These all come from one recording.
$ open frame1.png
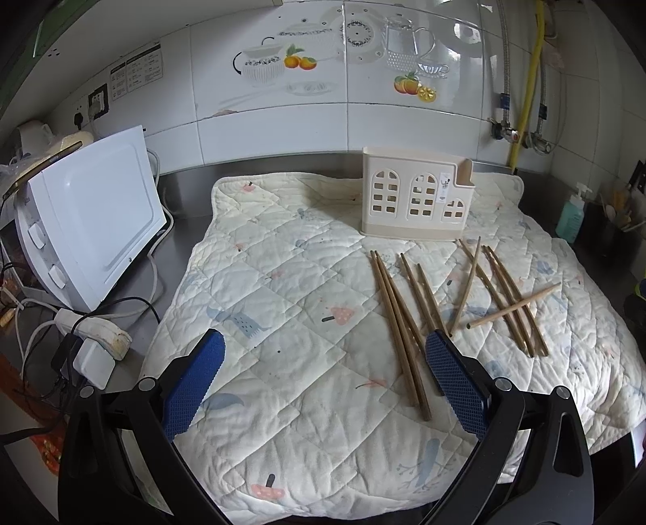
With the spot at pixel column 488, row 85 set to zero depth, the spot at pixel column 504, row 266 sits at -2 inches.
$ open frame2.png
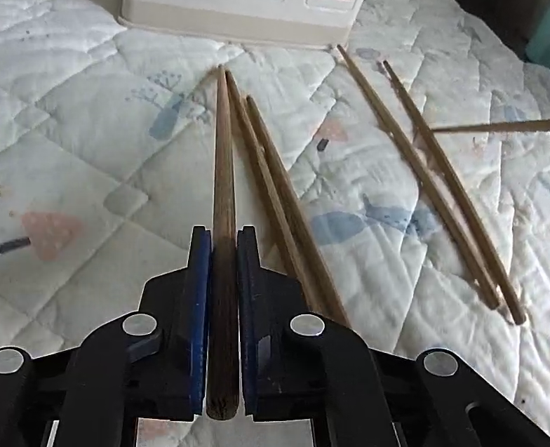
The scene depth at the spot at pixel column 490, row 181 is 11 inches.
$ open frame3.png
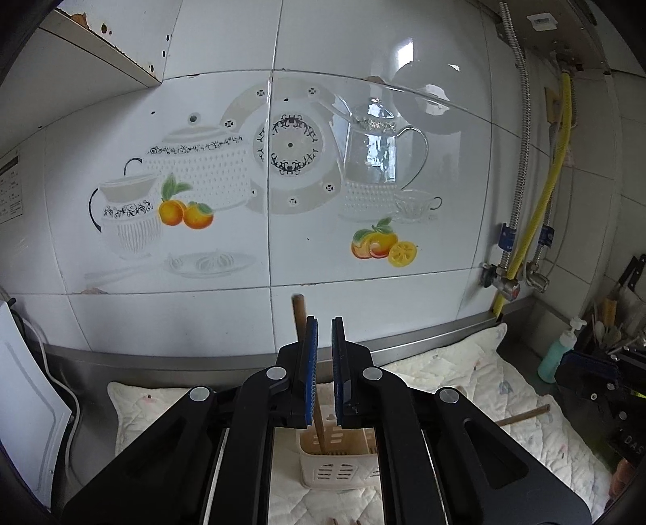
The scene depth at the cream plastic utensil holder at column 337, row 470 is 8 inches.
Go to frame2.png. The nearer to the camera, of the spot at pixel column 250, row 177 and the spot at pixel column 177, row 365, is the spot at pixel column 177, row 365.
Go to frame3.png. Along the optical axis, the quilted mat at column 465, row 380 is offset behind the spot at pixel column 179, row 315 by 5 inches.
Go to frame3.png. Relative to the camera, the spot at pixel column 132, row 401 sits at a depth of 10 inches.
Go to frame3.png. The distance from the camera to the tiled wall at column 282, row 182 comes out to 10 inches.
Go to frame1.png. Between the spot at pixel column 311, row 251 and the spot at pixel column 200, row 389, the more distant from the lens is the spot at pixel column 311, row 251.
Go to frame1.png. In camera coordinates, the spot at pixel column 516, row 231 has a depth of 17 inches.
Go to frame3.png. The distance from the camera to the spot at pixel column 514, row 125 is 12 inches.
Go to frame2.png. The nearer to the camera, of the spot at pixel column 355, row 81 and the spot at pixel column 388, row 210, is the spot at pixel column 388, row 210.
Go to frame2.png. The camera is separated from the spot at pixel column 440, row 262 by 9 inches.
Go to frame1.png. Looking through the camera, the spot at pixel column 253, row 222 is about 19 inches away.
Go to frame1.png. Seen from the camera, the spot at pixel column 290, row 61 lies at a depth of 15 inches.
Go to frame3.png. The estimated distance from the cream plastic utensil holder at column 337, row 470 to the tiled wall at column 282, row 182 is 13 inches.
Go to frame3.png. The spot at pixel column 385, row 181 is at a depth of 11 inches.
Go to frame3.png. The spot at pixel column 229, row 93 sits 8 inches from the camera.
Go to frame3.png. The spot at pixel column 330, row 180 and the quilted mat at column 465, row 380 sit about 18 inches from each other.
